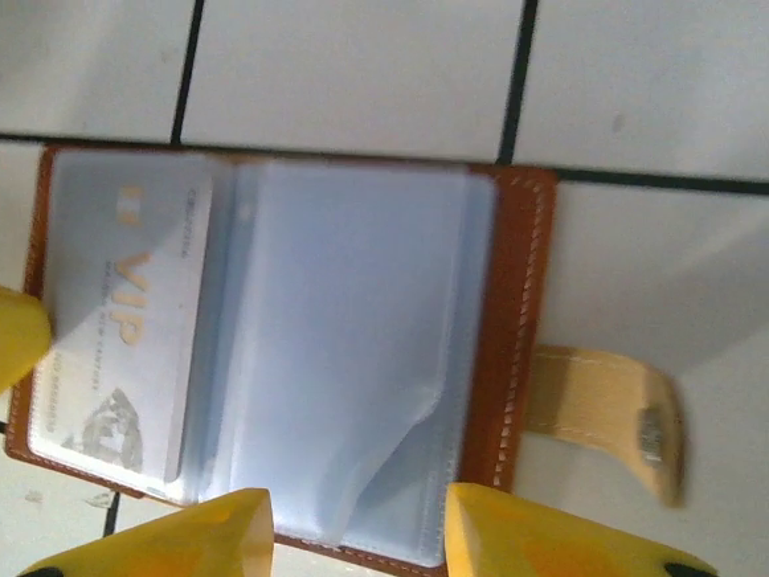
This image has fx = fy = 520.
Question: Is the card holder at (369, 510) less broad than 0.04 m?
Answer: nope

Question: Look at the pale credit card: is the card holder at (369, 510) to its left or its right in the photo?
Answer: right

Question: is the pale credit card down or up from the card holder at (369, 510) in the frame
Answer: up

